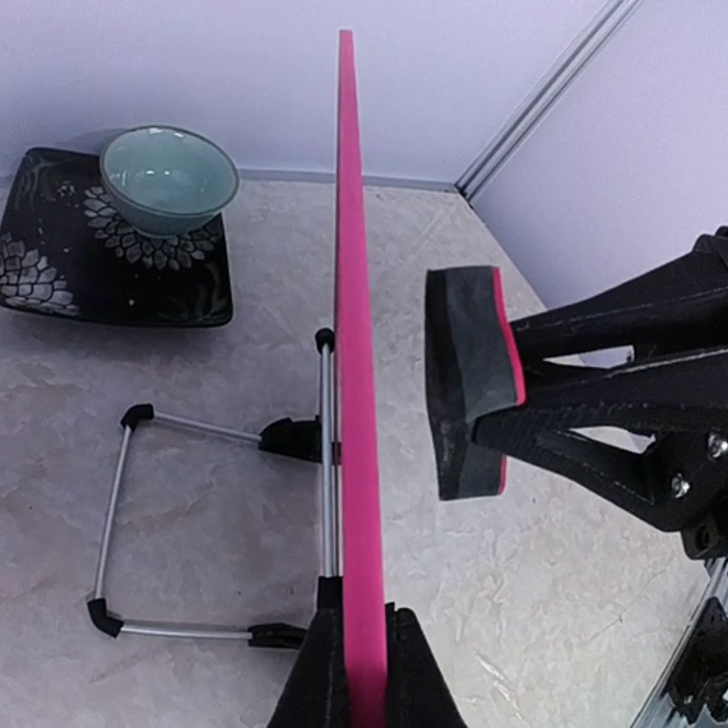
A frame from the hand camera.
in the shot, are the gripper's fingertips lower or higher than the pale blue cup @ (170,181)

lower

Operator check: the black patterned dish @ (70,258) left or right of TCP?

left

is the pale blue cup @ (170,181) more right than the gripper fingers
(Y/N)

N

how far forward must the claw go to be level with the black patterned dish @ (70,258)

0.318 m

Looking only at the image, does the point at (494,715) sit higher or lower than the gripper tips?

lower

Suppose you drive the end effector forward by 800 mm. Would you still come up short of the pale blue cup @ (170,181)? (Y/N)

N

